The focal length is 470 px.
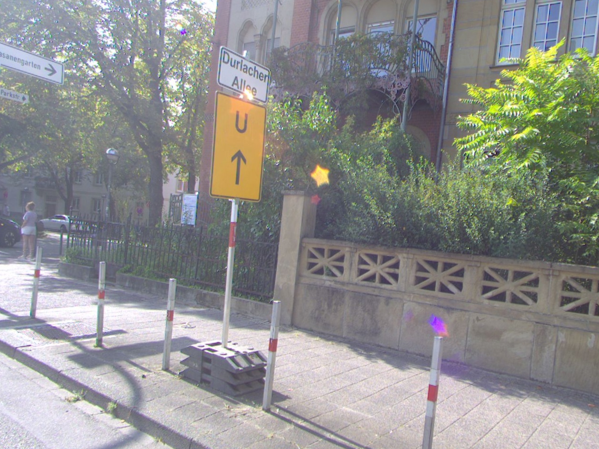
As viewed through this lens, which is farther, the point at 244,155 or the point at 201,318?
the point at 201,318

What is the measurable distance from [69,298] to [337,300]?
4.93 metres

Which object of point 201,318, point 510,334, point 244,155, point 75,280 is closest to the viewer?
point 244,155

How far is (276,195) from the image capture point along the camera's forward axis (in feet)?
25.3

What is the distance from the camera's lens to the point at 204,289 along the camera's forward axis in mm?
8719

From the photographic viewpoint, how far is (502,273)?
6.28 meters

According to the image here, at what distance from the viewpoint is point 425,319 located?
19.6ft

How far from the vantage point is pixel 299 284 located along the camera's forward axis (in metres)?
7.31

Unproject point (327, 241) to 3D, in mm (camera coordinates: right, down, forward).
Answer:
(434, 251, 7078)

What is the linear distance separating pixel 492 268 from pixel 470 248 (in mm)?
381

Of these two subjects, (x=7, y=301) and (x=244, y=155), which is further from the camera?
(x=7, y=301)

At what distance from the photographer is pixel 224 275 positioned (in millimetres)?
10197

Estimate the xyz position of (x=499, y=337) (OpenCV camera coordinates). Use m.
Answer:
(2.45, 1.33, 5.39)

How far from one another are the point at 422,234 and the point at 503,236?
1099mm

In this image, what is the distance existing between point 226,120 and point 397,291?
332cm

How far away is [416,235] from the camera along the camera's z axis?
6.31 metres

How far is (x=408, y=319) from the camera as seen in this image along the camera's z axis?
20.1ft

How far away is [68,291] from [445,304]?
23.6 feet

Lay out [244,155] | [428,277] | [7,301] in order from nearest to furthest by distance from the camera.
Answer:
[244,155] < [428,277] < [7,301]

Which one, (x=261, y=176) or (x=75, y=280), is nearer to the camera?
(x=261, y=176)

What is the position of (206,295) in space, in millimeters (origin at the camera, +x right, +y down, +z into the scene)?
(-1634, 1228, 8528)

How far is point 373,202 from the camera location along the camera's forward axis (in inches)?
255

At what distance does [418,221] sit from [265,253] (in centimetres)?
292
